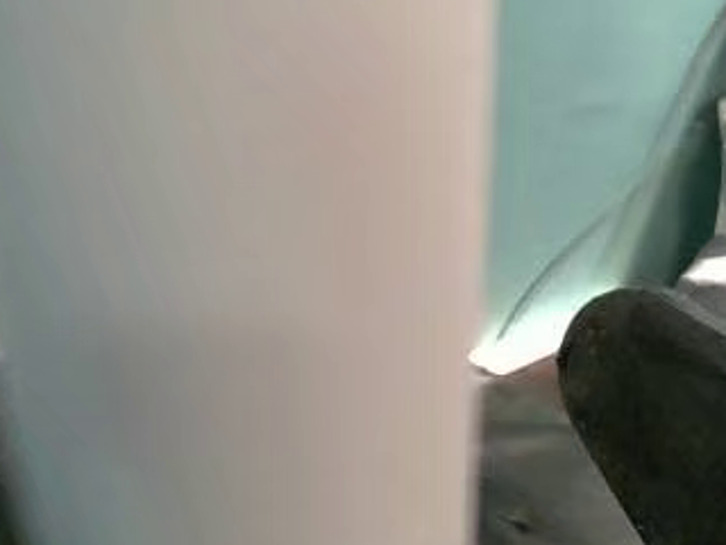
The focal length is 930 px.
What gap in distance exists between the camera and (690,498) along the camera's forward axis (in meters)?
0.082

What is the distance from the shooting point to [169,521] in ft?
0.215

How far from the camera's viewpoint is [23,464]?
65 millimetres

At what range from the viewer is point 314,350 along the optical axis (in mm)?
64

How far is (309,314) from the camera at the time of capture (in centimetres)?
6.3

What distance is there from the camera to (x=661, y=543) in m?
0.088

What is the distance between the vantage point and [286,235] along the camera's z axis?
0.062 metres

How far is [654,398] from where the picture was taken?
0.090 m

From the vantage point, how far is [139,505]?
0.214 ft
